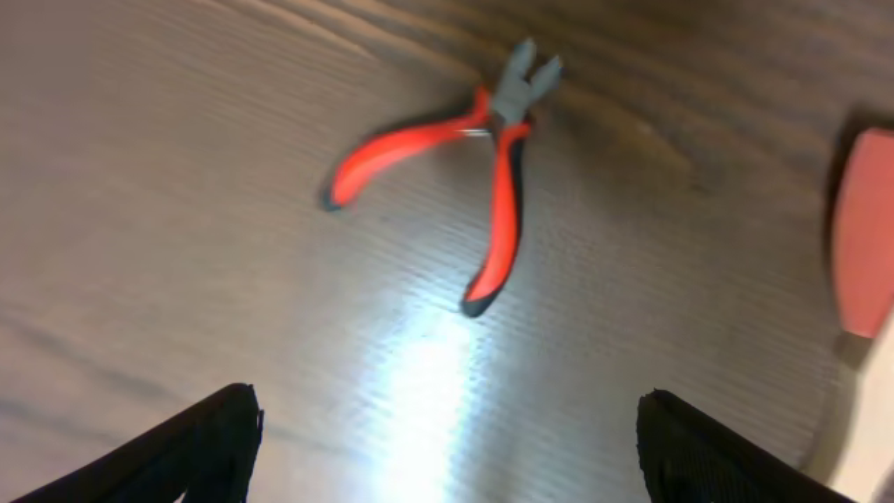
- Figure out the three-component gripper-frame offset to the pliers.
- 1.9 cm to the right, 4.2 cm up, 11.3 cm forward
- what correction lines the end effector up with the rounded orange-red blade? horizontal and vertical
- 15.2 cm to the right, 1.5 cm up
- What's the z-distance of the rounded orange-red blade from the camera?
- ~16.4 cm
